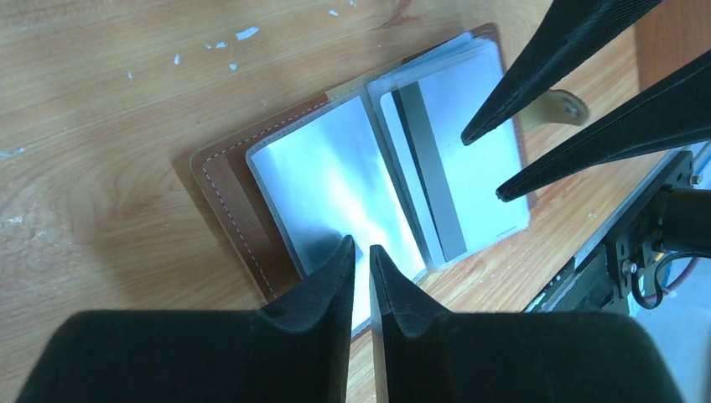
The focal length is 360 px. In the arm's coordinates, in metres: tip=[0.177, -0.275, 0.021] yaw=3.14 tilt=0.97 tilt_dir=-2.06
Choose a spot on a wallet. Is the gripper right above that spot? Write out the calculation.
Wallet: at (356, 165)
Where the gripper would land: (342, 245)
Error right in the image ≈ 0.002 m
Error up in the image ≈ 0.035 m
Image right, in the arm's axes = (cos(yaw), sin(yaw)) = (cos(3.14), sin(3.14)) = (-1.000, 0.002)
Image up, in the arm's axes = (-sin(yaw), cos(yaw)) = (-0.002, -1.000)
Move = error right × image right + error up × image up = 0.002 × (-1.000, 0.002) + 0.035 × (-0.002, -1.000) = (-0.002, -0.035) m
Target = tip + move = (0.177, -0.275) + (-0.002, -0.035) = (0.175, -0.310) m
Distance to move = √((-0.002)² + (-0.035)²) = 0.035 m
Lined up (within 0.02 m)? 0.035 ≥ 0.02, so no
